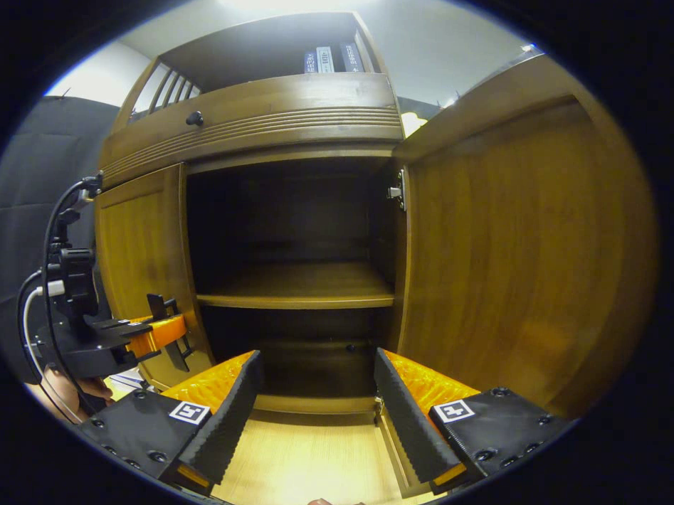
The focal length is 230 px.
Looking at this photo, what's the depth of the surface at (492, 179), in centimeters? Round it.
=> approximately 11 centimeters
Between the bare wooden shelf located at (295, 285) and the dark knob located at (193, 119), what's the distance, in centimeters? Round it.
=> approximately 34 centimeters
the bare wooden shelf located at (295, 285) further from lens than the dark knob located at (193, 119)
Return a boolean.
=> true
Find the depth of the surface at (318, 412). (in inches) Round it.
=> approximately 13 inches
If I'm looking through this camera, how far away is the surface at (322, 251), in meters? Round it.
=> approximately 0.61 meters
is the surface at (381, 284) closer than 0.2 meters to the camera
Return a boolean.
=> false
